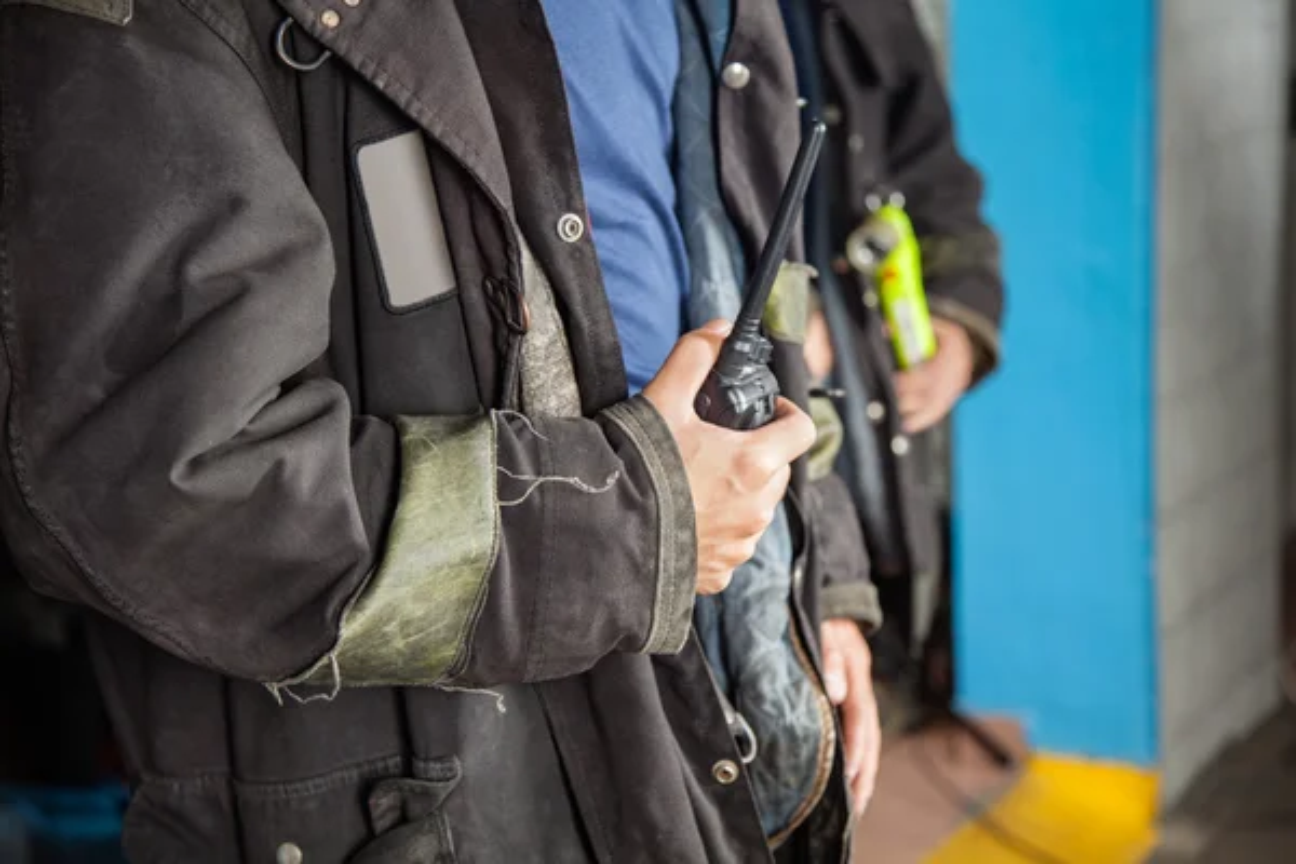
Based on the photo, the length of the blank name tag is estimated at 0.10 m.
Looking through the camera, the black walkie talkie at pixel [746, 340] is about 1.40 m away.
